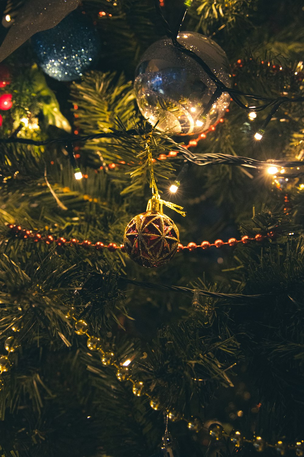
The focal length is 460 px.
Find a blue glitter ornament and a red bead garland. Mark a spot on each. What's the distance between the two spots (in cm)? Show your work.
Blue glitter ornament: at (67, 47), depth ≈ 35.3 cm
Red bead garland: at (122, 247), depth ≈ 33.7 cm
Gap in the image plane ≈ 15.7 cm
Depth gap = 35.3 - 33.7 = 1.6 cm
Straight-line distance = √(gap in the image plane² + depth gap²) = √(15.7² + 1.6²) = 15.8 cm
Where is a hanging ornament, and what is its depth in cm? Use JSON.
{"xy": [152, 231], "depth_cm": 29.6}
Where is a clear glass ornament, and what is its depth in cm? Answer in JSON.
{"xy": [181, 84], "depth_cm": 30.9}
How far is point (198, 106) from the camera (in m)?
0.32
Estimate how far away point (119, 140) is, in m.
0.32
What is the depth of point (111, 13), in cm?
36.1
